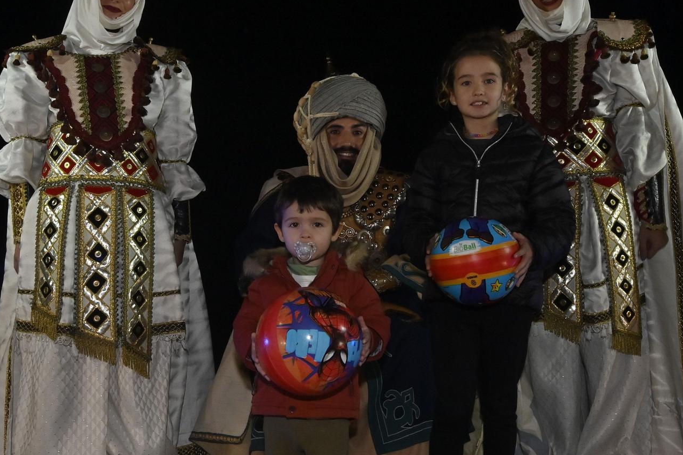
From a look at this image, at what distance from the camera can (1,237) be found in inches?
161

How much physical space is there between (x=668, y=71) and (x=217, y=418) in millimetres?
3174

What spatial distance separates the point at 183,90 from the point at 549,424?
5.70 feet

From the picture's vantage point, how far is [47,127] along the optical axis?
8.56 ft

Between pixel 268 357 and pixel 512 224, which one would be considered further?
pixel 512 224

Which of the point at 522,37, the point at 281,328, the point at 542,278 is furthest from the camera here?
the point at 522,37

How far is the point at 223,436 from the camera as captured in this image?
8.56ft

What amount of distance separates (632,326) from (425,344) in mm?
683

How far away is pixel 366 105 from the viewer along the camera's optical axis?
9.85 feet

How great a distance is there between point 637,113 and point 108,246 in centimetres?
180

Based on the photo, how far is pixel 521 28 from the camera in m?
2.81

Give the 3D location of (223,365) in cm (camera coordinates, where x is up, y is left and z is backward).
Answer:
(-49, 42, -274)

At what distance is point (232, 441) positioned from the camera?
2.61 m

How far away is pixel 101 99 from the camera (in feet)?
8.24

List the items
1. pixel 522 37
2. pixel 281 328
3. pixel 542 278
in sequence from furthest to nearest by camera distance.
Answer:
1. pixel 522 37
2. pixel 542 278
3. pixel 281 328

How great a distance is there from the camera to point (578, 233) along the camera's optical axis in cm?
266

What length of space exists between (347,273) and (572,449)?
110 centimetres

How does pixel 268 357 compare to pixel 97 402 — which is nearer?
pixel 268 357

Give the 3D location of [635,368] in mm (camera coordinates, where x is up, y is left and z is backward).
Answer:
(-468, -968, -2641)

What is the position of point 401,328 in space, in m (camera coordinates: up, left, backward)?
(-0.36, -0.21, -2.78)

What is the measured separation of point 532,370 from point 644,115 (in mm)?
939

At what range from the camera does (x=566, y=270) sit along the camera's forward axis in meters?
2.65
